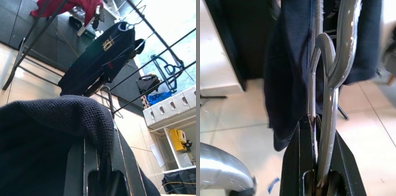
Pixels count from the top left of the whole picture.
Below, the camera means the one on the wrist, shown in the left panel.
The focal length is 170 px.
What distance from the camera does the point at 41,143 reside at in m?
0.099

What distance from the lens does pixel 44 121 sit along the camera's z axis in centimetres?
7.5

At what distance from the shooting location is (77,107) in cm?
7.6

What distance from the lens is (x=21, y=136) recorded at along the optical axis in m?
0.093

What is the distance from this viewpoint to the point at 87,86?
1.148 meters

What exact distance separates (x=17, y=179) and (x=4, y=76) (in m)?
1.197

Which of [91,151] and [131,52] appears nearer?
[91,151]

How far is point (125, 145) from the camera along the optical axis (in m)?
0.077

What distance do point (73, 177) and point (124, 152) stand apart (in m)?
0.024

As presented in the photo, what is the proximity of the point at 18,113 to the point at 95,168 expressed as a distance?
4.8cm

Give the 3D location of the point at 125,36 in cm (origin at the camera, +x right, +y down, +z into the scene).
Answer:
(16.3, -36.4, 98.7)

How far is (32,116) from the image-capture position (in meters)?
0.076

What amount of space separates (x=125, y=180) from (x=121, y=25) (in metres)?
1.084

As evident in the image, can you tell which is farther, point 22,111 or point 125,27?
point 125,27

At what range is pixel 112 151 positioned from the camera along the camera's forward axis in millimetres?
70

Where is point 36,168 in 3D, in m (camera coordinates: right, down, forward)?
(-0.039, 0.046, 0.105)

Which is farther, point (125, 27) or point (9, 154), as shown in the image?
point (125, 27)
